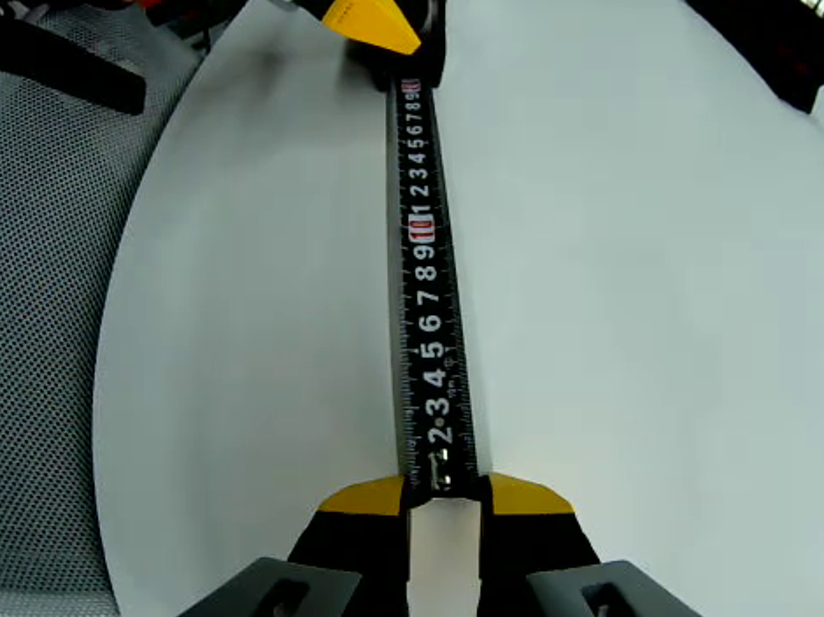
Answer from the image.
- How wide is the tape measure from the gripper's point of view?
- 2.3 cm.
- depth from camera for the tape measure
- 12.1 cm.
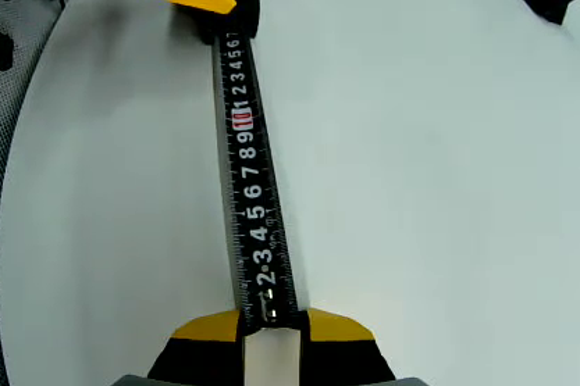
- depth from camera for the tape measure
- 10.9 cm.
